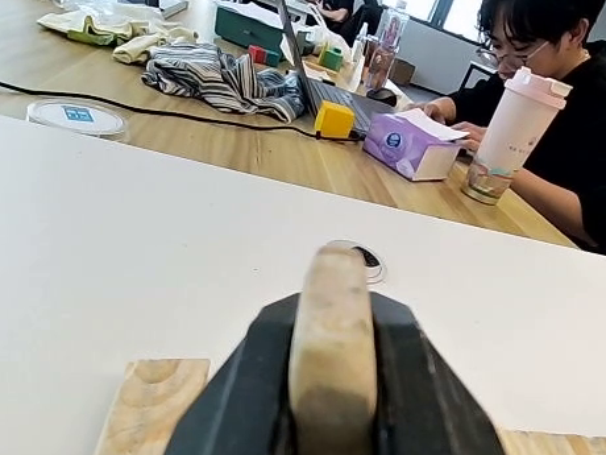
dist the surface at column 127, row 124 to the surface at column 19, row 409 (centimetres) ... 36.6
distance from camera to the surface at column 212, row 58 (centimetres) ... 63.0
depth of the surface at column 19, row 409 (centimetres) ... 16.9
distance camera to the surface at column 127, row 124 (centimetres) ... 47.3
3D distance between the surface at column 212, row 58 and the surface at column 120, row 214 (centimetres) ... 40.1
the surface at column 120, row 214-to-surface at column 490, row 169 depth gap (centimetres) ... 29.8
